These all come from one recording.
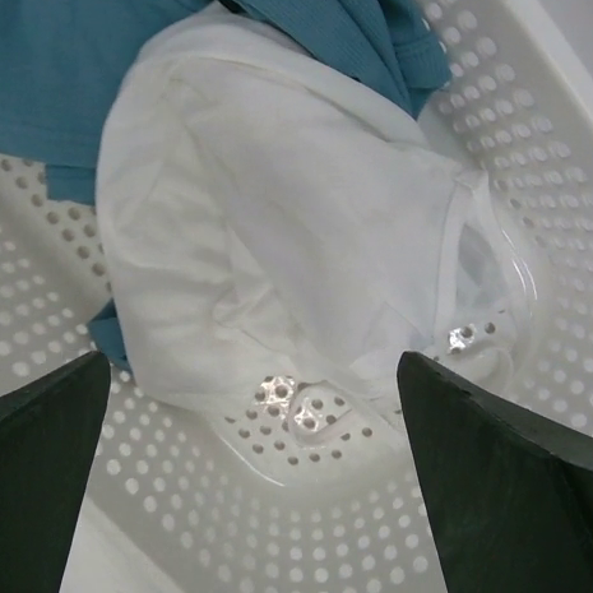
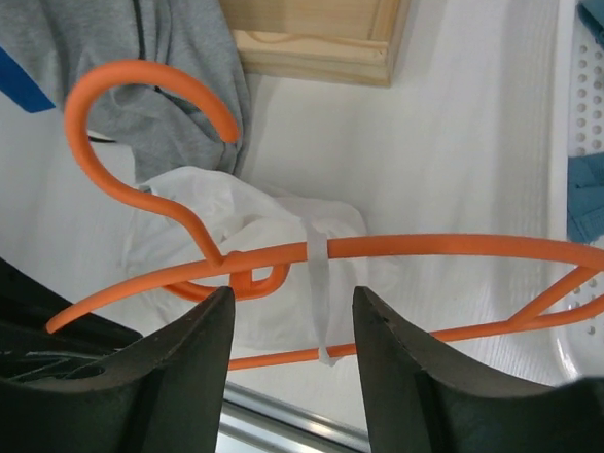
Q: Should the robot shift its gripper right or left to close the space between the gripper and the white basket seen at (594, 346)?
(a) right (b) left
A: a
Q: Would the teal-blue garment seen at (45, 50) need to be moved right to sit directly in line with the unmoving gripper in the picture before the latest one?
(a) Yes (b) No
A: a
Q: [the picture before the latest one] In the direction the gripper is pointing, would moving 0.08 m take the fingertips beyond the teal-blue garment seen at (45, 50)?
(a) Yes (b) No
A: b
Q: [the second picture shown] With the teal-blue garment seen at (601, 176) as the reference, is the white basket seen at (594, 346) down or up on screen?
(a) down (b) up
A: a
